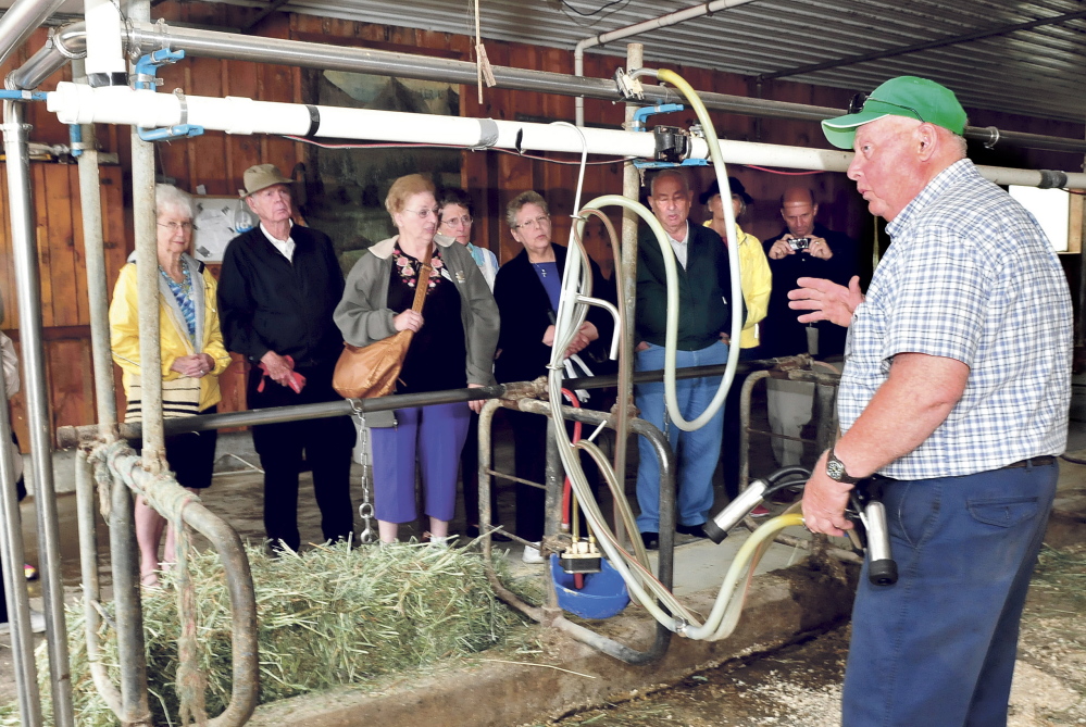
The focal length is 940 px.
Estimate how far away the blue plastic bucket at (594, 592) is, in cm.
305.1
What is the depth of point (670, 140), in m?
2.93
